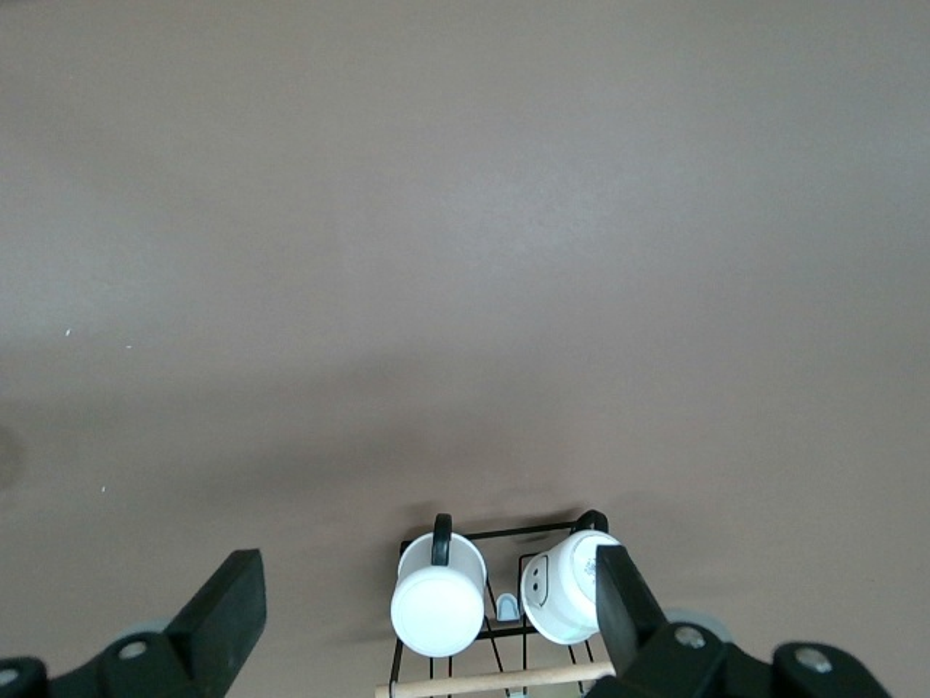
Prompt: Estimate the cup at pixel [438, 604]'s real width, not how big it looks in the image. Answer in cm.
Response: 8.0 centimeters

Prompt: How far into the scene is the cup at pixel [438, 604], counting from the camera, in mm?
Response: 510 millimeters

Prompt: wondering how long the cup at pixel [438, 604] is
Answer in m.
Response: 0.127 meters

